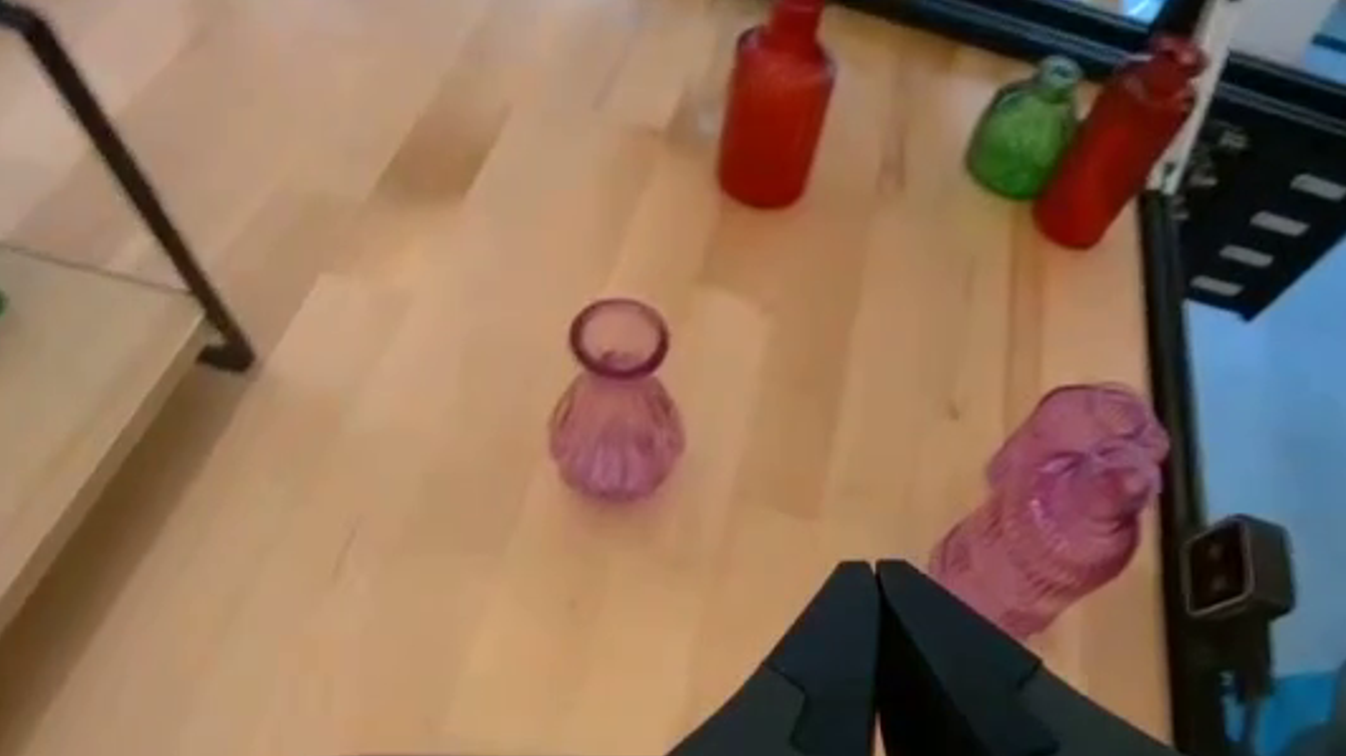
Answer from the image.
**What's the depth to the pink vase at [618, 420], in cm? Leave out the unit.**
34.1

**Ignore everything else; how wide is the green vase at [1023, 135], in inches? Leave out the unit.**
2.3

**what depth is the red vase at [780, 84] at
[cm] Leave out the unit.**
44.4

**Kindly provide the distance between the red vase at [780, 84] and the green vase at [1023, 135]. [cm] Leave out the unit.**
18.5

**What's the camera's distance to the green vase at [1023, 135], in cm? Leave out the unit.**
53.8

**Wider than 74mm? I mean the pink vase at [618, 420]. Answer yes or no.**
no

